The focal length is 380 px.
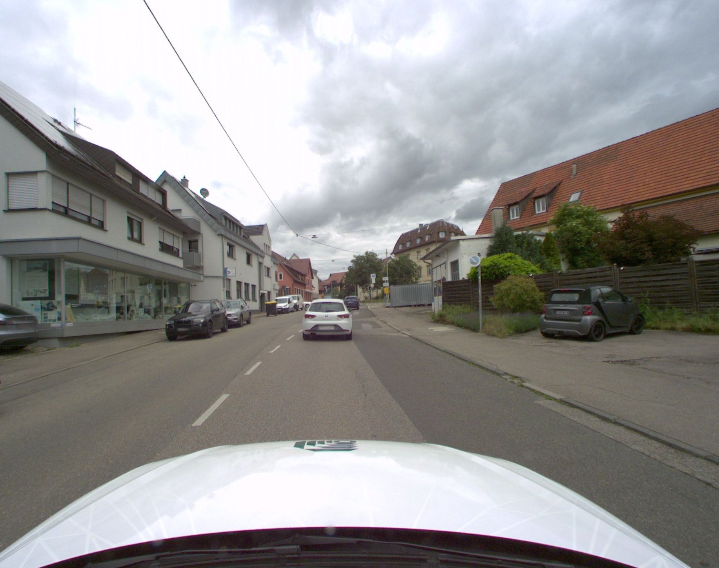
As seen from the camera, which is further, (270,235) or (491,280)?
(270,235)

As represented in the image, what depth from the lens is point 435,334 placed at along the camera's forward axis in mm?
14175

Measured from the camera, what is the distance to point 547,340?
11509 millimetres

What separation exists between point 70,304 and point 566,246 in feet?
84.5

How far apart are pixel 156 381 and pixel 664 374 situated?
29.6 ft

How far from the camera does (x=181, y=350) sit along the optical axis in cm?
1159

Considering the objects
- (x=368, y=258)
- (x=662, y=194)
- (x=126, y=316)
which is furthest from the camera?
(x=368, y=258)

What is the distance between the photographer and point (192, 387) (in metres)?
6.32

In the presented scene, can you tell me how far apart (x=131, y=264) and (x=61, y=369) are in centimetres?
817

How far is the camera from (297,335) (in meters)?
14.6

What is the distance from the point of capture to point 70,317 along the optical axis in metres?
13.5

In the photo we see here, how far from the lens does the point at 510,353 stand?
9.49 meters

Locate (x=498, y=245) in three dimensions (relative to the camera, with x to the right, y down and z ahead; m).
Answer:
(7.26, -1.99, 21.30)

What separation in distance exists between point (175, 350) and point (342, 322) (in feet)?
17.7

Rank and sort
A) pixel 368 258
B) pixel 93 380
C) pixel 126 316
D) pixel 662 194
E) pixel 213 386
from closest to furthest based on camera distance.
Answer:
pixel 213 386 < pixel 93 380 < pixel 126 316 < pixel 662 194 < pixel 368 258

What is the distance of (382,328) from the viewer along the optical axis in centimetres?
1819

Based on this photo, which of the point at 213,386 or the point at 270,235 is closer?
the point at 213,386

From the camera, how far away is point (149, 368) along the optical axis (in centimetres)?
846

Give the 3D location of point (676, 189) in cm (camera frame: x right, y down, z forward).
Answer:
(2006, -595, 2700)

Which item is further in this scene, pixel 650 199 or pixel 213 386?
pixel 650 199

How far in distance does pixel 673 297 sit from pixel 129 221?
77.4 feet

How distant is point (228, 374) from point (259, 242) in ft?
129

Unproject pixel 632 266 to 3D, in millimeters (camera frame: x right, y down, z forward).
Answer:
(8899, -547, 13668)
